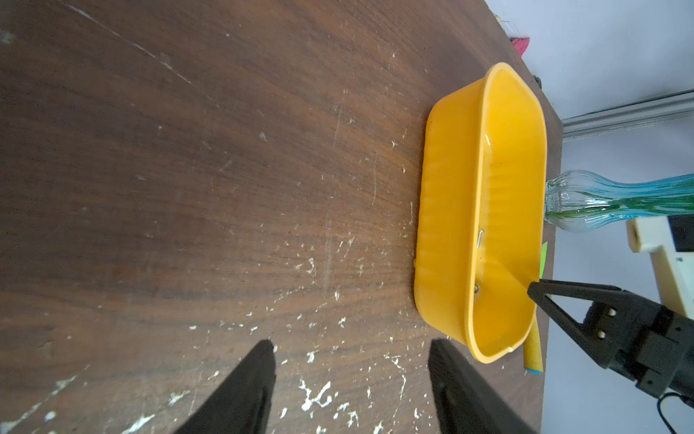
With the gripper as reference, the shallow yellow plastic storage box at (x=502, y=219) sits to the right.
Moving straight along its axis, the tool tip reaches the level of the shallow yellow plastic storage box at (x=502, y=219) after 21.1 cm.
